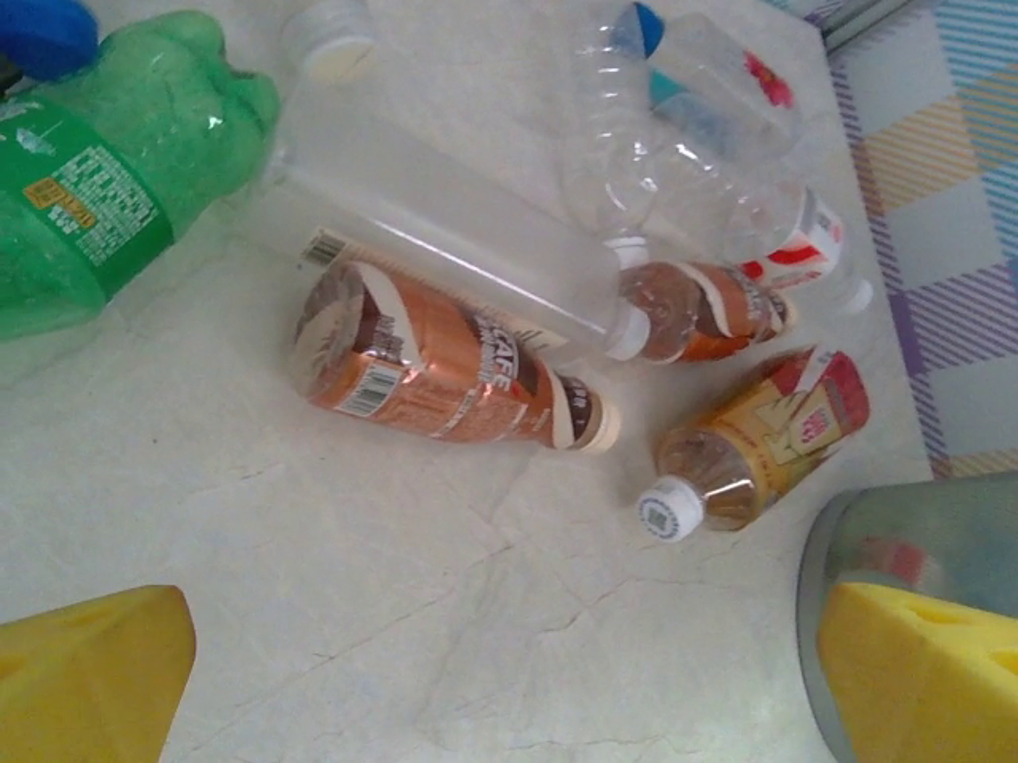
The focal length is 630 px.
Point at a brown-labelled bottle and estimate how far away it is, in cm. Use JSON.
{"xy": [430, 375], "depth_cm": 23.3}
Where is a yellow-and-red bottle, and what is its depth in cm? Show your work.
Location: (764, 445)
Edge pixels: (721, 406), (786, 494)
Size in the image = √((786 - 721)² + (494 - 406)²) = 109 px
True size ≈ 5.9 cm
Distance = focal length · true size / size in the image = 630 · 5.9 / 109 = 34.1 cm
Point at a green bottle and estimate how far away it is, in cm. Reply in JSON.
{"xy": [112, 175], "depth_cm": 18.7}
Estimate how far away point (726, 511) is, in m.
0.329
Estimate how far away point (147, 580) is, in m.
0.221
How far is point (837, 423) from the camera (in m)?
0.373
